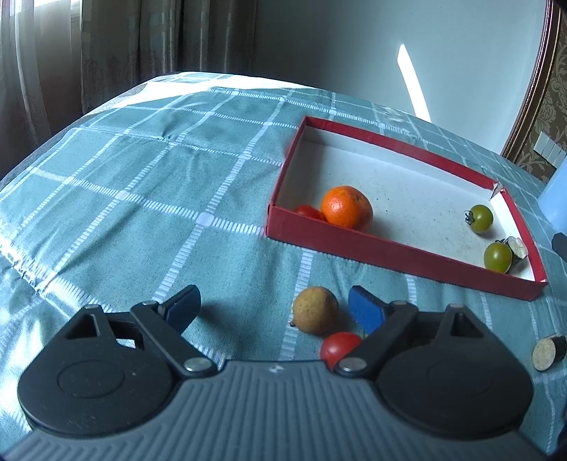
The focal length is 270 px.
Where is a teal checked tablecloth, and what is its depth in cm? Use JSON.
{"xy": [141, 170], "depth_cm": 25.0}
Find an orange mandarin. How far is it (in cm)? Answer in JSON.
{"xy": [347, 206], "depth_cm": 19.3}
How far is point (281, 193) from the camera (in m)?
0.239
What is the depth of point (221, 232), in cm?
20.7
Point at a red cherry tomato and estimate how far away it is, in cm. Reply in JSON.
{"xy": [309, 212], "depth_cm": 19.8}
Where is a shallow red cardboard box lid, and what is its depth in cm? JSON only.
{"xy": [389, 254], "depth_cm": 18.5}
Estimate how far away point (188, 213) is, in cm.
21.5
